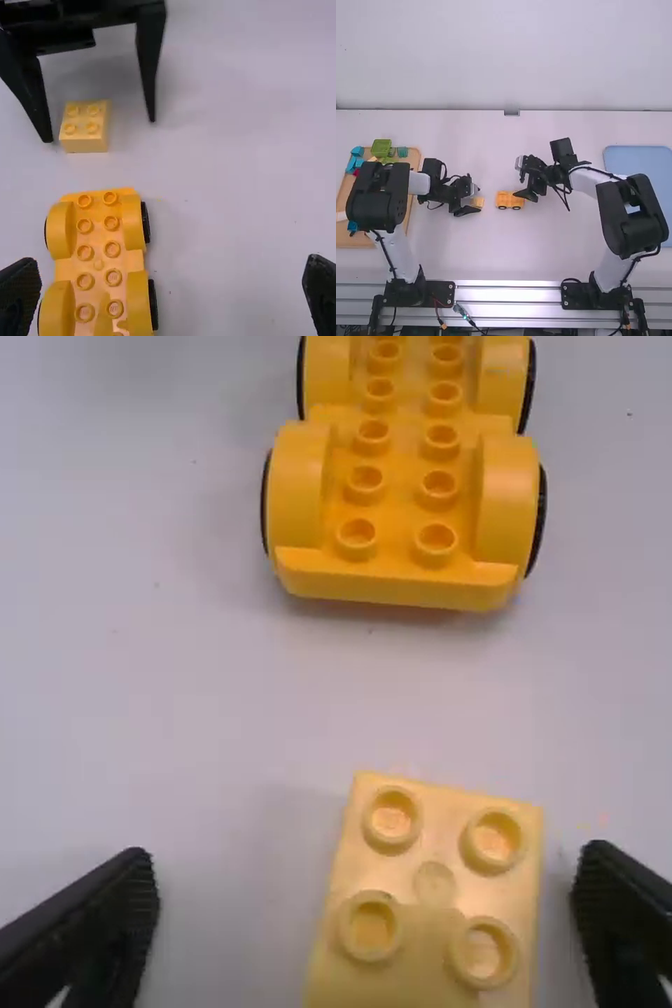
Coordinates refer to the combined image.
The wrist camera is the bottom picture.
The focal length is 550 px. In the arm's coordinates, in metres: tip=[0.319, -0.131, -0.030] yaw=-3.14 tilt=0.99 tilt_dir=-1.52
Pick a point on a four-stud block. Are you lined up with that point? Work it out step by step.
Four-stud block: at (388, 934)
Where the gripper would land if lowered straight down: (367, 875)
Error right in the picture ≈ 0.004 m
Error up in the picture ≈ -0.010 m
Picture right, in the arm's axes = (cos(yaw), sin(yaw)) = (cos(-3.14), sin(-3.14)) = (-1.000, -0.002)
Picture up, in the arm's axes = (-sin(yaw), cos(yaw)) = (0.002, -1.000)
Move = error right · picture right + error up · picture up = 0.004 · (-1.000, -0.002) + (-0.010) · (0.002, -1.000) = (-0.004, 0.010) m
Goal = tip + move = (0.319, -0.131) + (-0.004, 0.010) = (0.315, -0.121) m
Distance to move = √((-0.004)² + 0.010²) = 0.011 m
Lined up (within 0.02 m)? 0.011 < 0.02, so yes
